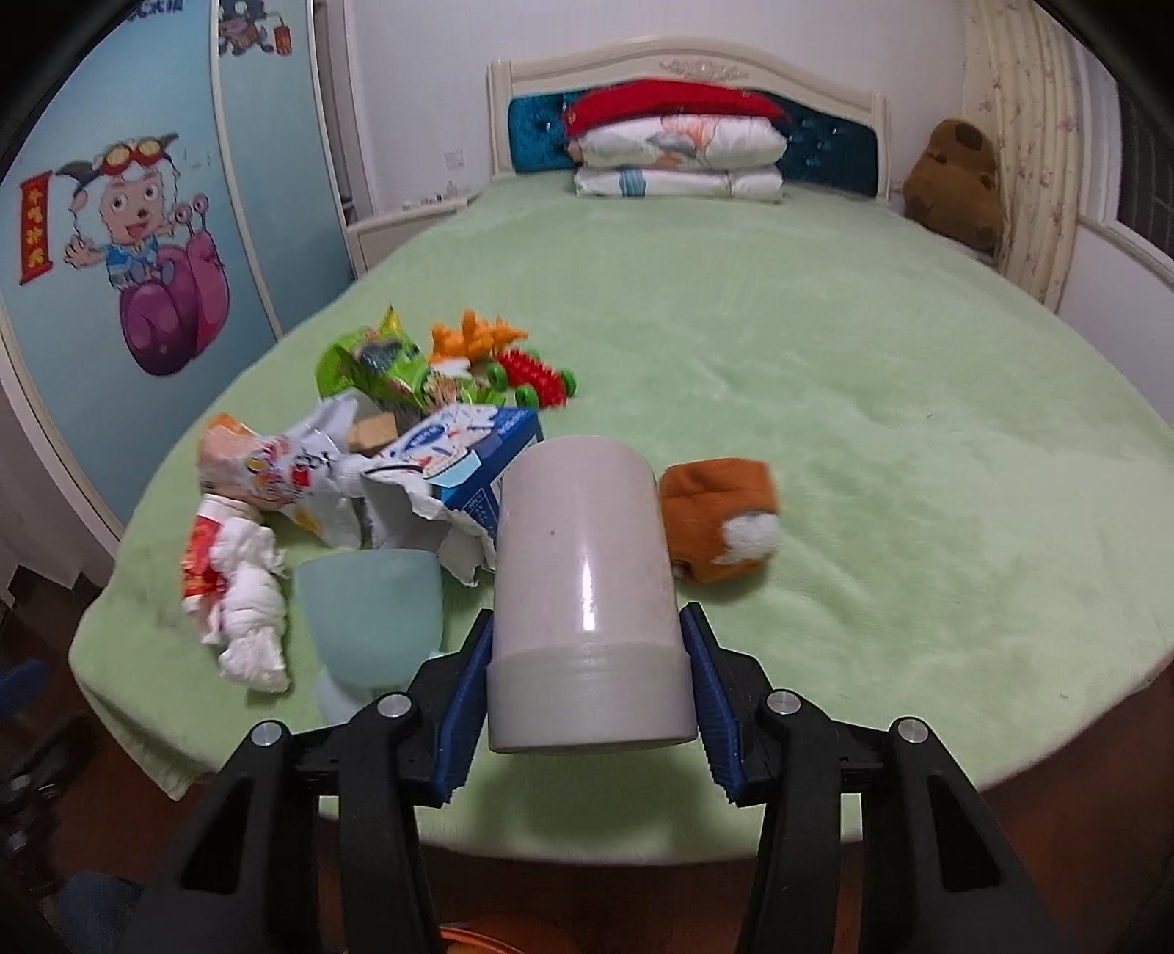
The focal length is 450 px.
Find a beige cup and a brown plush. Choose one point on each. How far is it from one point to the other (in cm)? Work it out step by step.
Beige cup: pixel (588, 588), depth ≈ 9.3 cm
Brown plush: pixel (723, 518), depth ≈ 16.9 cm
Gap across the image ≈ 5.4 cm
Depth gap = 16.9 - 9.3 = 7.6 cm
Distance = √(gap across the image² + depth gap²) = √(5.4² + 7.6²) = 9.3 cm
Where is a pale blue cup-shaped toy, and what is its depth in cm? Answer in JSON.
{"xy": [375, 624], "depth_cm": 14.9}
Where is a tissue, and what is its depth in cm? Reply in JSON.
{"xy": [254, 610], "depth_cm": 16.8}
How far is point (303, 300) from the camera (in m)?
1.33
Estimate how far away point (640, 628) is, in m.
0.09
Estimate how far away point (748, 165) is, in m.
1.03
